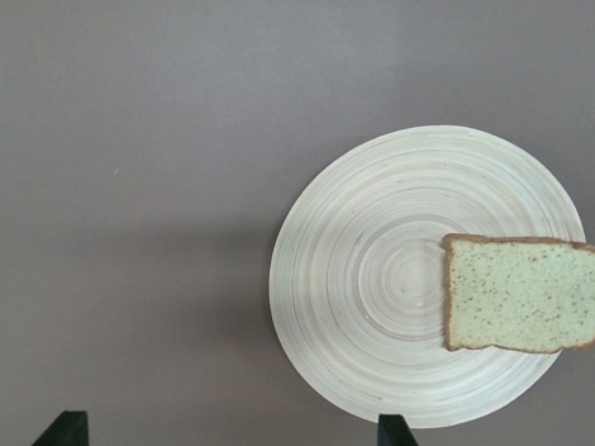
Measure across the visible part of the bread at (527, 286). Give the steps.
Actual size ≈ 10.8 cm
Endpoints: (525, 351), (529, 238)
Size in pixels = √((529 - 525)² + (351 - 238)²) = 113 px
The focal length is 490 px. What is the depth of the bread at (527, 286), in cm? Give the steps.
Depth = focal length × actual size / size in pixels = 490 × 10.8 / 113 = 46.8 cm
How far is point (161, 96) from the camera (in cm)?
46.9
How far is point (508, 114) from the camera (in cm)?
46.6
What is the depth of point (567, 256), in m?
0.436
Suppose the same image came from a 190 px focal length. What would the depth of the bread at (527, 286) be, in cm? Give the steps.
Depth = focal length × actual size / size in pixels = 190 × 10.8 / 113 = 18.2 cm
